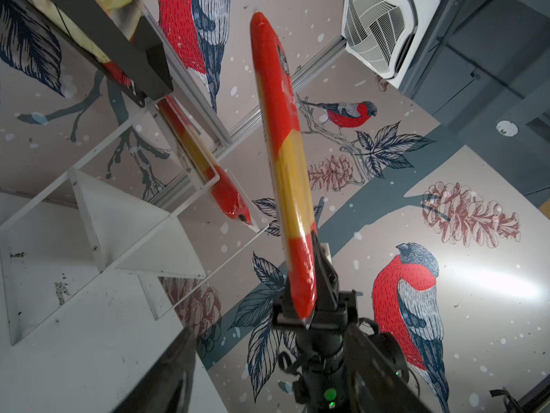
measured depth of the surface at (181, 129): 37.3 centimeters
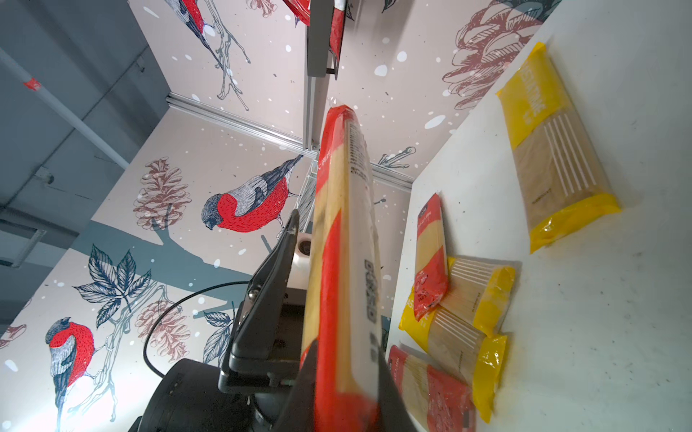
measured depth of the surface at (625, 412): 18.0 centimeters
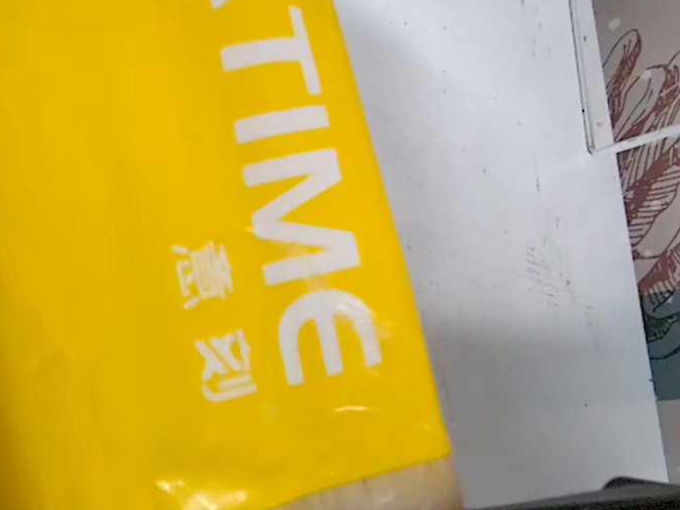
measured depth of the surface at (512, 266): 37.1 centimeters
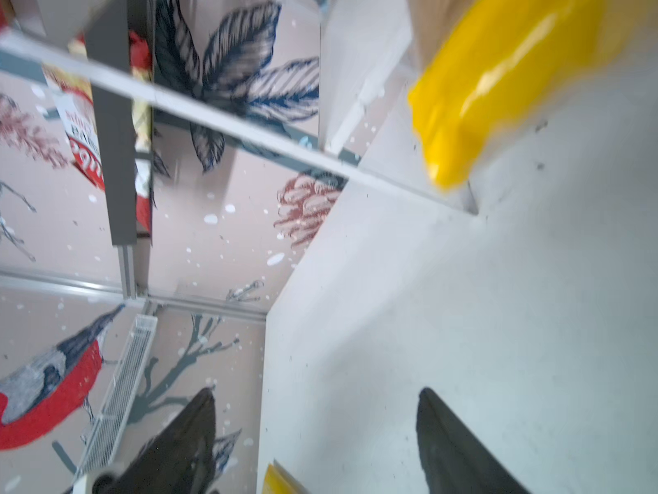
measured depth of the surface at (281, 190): 61.7 centimeters
